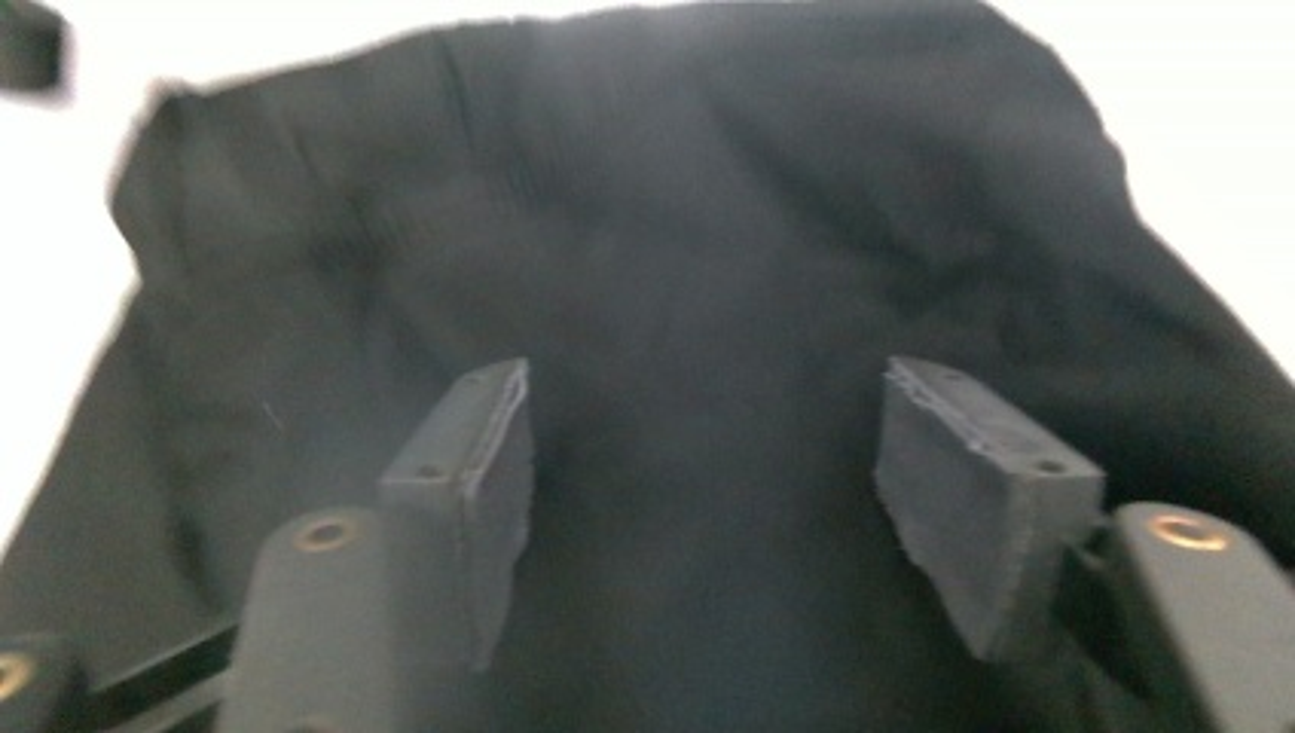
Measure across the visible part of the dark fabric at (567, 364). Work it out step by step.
Physical size: about 22.5 cm
Edges: (102, 364), (1272, 364)
Size in pixels = 1272 - 102 = 1170 px
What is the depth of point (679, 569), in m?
0.106
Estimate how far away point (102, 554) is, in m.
0.125
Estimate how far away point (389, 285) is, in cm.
15.9
